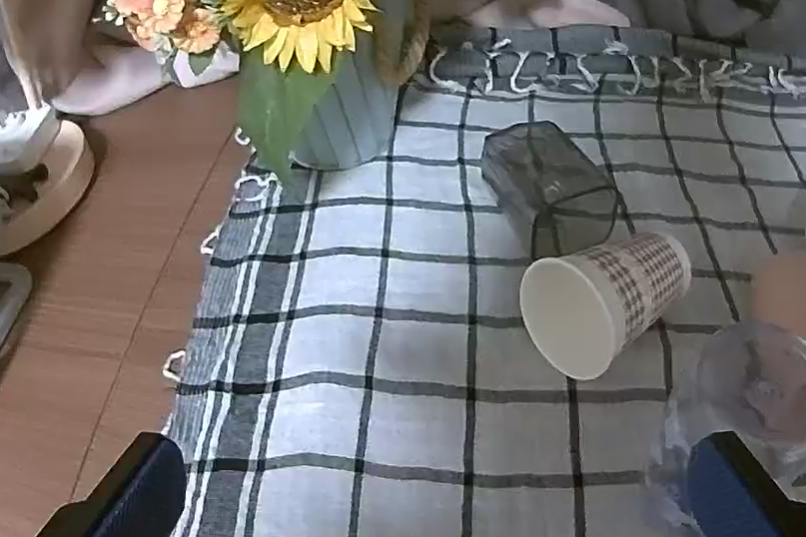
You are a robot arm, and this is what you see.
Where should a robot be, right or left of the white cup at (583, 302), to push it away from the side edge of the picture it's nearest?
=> right
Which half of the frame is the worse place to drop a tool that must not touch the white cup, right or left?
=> right
